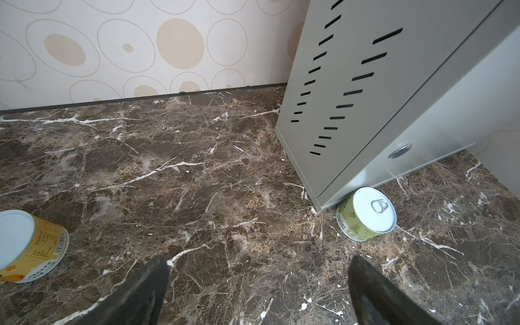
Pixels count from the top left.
With 20 centimeters more along my pointing direction, would I still be short of the green tin seen at (366, 214)?
No

Which side would I find the green tin seen at (366, 214) on relative to my fingers, left or right?
It's right for the green tin seen at (366, 214).

